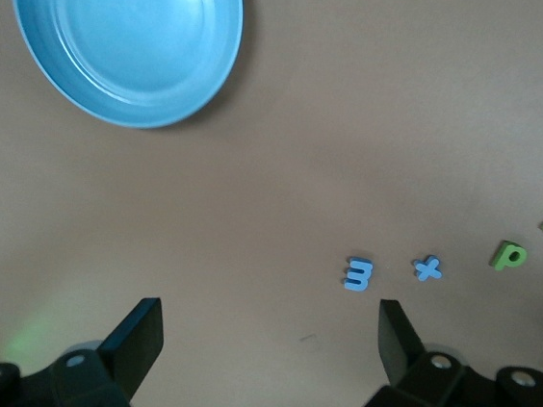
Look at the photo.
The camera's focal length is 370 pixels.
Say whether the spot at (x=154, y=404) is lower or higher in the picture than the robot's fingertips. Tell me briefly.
In the picture, the spot at (x=154, y=404) appears lower than the robot's fingertips.
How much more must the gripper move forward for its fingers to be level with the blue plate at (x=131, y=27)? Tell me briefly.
Looks like 18.9 centimeters.
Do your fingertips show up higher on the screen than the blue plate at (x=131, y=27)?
No.
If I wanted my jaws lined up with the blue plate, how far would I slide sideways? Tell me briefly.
Roughly 13.7 centimeters left for the blue plate.
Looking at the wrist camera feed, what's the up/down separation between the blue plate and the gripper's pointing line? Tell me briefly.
Shift 18.5 centimeters up to line up.
